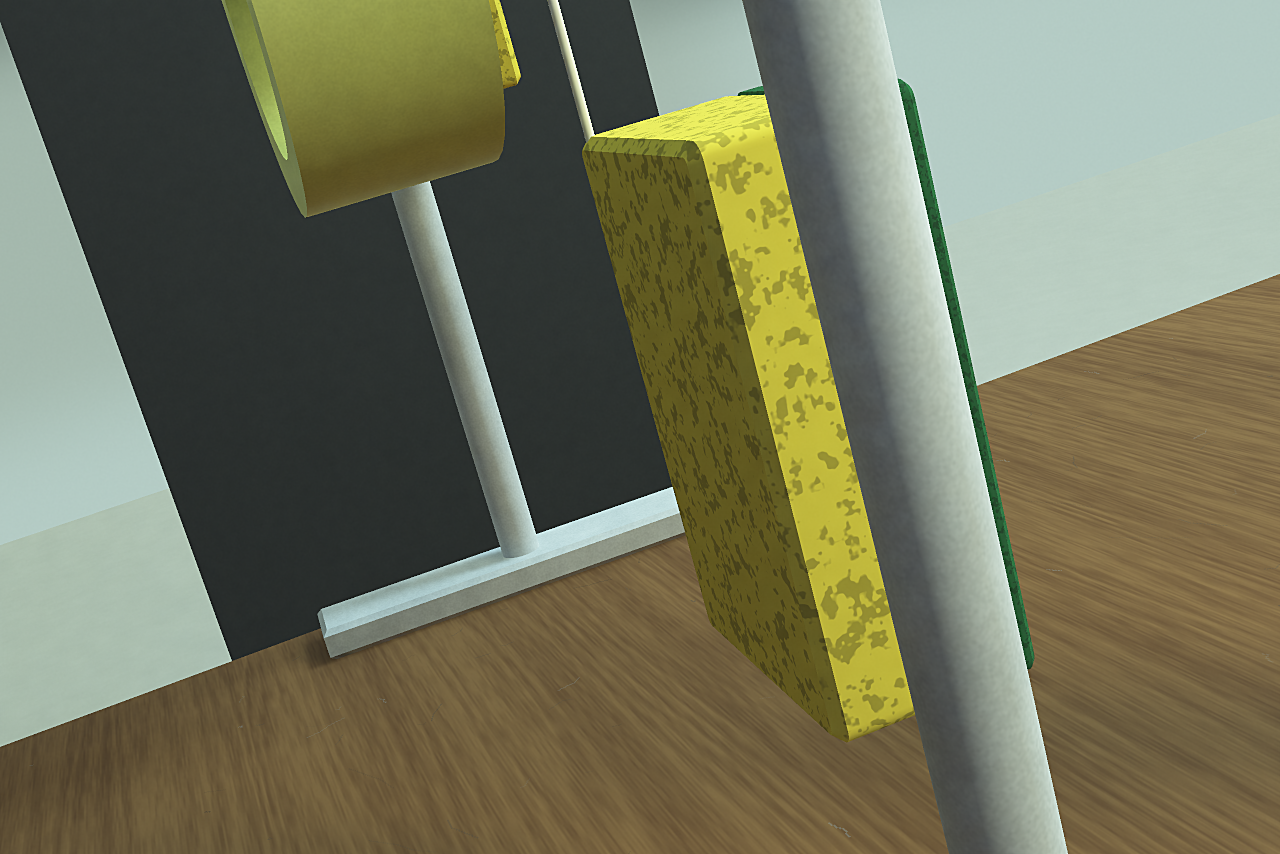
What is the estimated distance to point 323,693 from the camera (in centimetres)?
54.7

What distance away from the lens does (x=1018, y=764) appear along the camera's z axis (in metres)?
0.188

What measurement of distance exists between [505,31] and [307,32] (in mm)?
175

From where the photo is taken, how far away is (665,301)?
266mm

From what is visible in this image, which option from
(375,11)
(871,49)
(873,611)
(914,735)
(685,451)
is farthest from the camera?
(914,735)

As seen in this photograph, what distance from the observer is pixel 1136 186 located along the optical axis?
15.440 ft

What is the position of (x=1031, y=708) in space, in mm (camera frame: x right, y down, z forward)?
(47, 34, 189)

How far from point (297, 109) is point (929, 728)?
20.7cm

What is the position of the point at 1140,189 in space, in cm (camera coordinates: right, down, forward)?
(148.0, -70.2, 464.7)

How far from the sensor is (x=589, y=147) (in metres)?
0.283

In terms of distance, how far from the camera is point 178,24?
127.1cm

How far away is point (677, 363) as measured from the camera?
0.892 ft

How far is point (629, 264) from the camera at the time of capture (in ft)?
0.922

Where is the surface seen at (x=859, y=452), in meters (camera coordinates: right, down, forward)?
(0.025, 0.003, 0.182)

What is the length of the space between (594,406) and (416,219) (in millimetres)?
881

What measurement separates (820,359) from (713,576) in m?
0.070

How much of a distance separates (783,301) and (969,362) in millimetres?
33

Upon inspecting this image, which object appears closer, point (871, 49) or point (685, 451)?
point (871, 49)

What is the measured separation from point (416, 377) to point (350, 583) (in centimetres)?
19.2

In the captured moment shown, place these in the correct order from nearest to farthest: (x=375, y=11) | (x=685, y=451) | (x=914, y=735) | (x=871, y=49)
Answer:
(x=871, y=49), (x=685, y=451), (x=375, y=11), (x=914, y=735)

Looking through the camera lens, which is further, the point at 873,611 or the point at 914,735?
the point at 914,735

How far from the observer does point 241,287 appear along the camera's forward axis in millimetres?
1321
